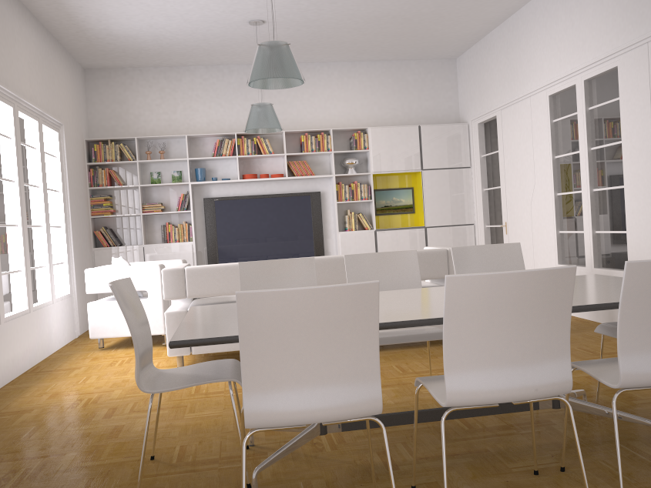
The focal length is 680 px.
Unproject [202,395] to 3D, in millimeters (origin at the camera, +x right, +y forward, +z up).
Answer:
(-853, 4761, -1049)

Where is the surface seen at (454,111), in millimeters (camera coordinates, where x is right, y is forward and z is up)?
(1953, 10250, 2005)

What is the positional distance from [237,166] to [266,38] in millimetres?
1838

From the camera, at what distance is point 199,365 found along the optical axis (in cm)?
339

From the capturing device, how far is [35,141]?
7.08 m

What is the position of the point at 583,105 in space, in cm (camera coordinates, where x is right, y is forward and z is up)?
(253, 663, 136)

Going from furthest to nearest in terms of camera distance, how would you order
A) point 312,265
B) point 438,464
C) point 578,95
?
point 578,95 → point 312,265 → point 438,464

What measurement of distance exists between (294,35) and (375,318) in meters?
6.81

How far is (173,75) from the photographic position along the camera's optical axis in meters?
9.71

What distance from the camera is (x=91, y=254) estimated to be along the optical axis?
917cm

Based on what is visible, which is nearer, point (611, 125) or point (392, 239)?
point (611, 125)

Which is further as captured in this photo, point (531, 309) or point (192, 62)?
point (192, 62)

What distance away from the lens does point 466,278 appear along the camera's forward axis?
2.28 metres

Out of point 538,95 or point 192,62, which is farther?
point 192,62

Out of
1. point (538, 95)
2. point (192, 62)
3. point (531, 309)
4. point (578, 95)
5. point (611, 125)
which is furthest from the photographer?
point (192, 62)

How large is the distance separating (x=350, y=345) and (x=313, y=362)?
14cm

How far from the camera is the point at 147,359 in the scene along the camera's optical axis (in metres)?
3.34

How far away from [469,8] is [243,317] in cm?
659

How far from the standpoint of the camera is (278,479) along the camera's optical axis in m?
3.05

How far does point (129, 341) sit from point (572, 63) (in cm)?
547

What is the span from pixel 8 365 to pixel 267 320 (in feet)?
14.1

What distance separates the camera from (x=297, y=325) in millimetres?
2238

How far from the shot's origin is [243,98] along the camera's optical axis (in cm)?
985
